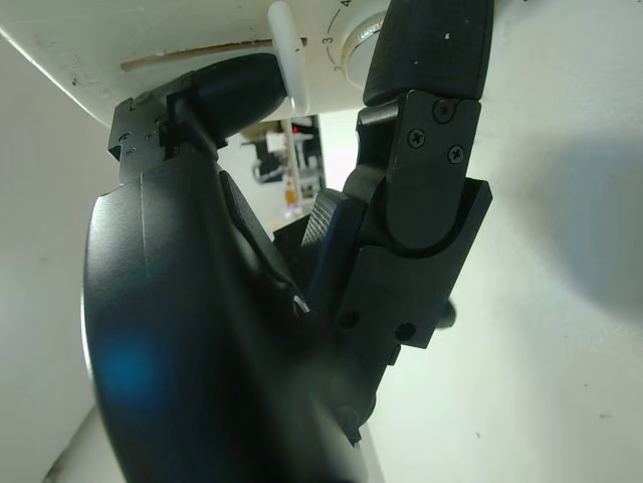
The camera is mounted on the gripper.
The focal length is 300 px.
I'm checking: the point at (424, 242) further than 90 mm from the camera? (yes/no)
No.

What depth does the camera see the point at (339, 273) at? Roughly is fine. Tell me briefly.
Close to 53 mm.

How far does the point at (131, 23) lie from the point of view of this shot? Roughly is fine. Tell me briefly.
63 mm from the camera.

